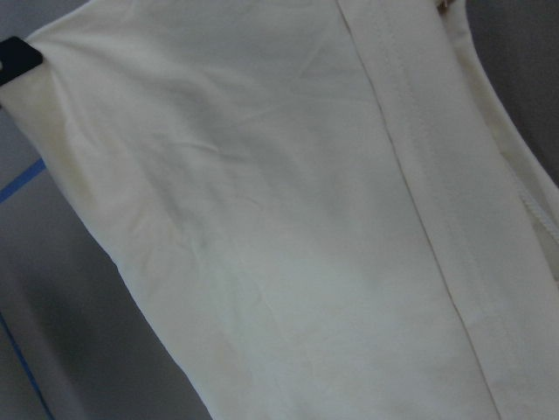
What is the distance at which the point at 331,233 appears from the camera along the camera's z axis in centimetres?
23.1

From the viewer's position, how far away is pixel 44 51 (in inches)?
9.92

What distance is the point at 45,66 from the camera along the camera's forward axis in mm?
253

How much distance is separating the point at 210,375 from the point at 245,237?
0.11 meters

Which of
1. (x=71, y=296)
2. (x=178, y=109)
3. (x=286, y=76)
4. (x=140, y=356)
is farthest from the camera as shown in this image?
(x=71, y=296)

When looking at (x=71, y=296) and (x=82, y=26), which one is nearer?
(x=82, y=26)

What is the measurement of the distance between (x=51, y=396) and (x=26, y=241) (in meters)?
0.18

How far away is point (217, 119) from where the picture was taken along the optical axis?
0.24m

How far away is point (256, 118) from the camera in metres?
0.24

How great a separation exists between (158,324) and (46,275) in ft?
0.60

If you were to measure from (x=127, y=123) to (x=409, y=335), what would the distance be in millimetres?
213

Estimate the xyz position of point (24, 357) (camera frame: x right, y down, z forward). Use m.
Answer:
(-0.283, 0.164, 0.443)

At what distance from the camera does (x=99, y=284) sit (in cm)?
36.0

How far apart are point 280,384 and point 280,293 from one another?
6.8 cm

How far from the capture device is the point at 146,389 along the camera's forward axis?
0.36m

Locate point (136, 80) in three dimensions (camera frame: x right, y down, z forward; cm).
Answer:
(-8.9, -7.9, 24.9)

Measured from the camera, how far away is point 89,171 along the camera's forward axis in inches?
10.37

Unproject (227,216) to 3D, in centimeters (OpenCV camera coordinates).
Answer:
(-3.3, 0.5, 25.0)

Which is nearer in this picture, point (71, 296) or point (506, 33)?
point (506, 33)

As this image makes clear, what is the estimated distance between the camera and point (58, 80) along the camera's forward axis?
257 millimetres

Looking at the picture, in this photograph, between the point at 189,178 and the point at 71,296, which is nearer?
the point at 189,178

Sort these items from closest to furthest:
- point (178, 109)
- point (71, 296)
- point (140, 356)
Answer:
1. point (178, 109)
2. point (140, 356)
3. point (71, 296)
